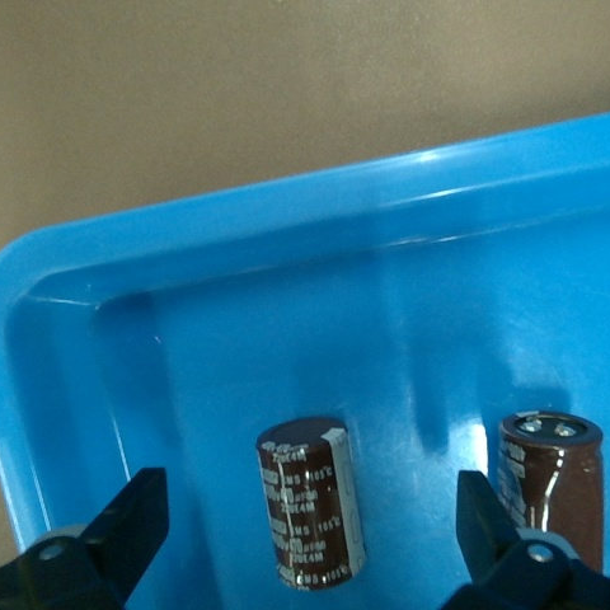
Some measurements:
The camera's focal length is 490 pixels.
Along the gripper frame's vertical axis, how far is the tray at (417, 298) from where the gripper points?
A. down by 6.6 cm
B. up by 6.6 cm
B. up by 6.6 cm
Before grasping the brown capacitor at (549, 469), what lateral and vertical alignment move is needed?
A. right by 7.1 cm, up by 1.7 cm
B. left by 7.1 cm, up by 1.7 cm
A. right by 7.1 cm, up by 1.7 cm
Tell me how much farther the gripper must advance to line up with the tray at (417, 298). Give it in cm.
0.6 cm.
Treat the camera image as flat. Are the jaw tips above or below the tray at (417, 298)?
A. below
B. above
A. below
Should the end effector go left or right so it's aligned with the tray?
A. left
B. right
B. right
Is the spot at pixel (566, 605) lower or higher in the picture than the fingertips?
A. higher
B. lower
B. lower
